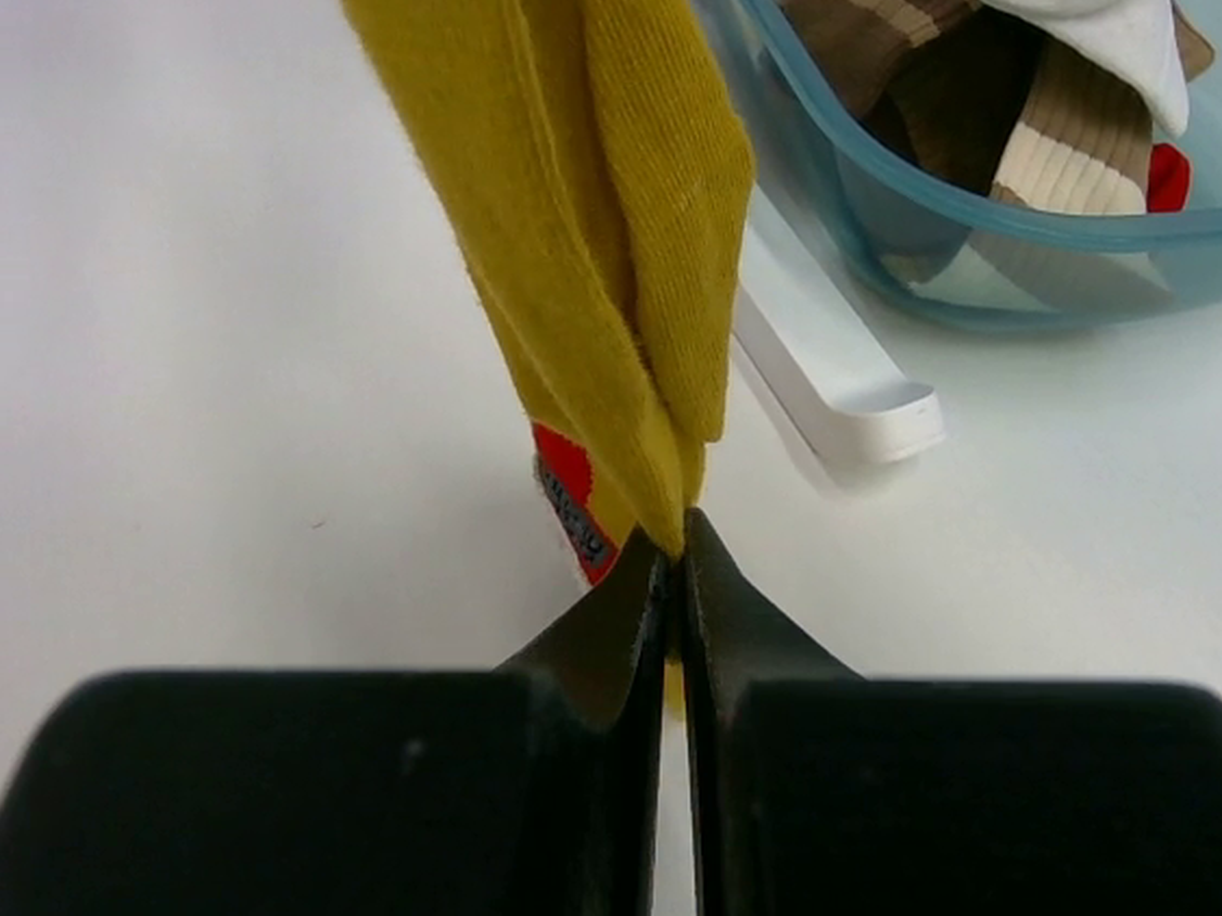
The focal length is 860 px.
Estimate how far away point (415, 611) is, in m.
0.207
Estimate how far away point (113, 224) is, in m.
0.261
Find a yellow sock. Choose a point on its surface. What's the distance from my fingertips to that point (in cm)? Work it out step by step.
Where the fingertips would meet: pixel (673, 539), depth ≈ 14.9 cm
Yellow sock: pixel (532, 40), depth ≈ 8.0 cm
Forward = object depth − fingertip depth = 8.0 − 14.9 = -6.9 cm
Right of the fingertips ≈ -1.2 cm
Down from the fingertips ≈ -5.6 cm
Straight-line distance = √(forward² + right² + down²) = √((-6.9)² + (-1.2)² + (-5.6)²) = 9.0 cm
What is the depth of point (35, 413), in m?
0.221
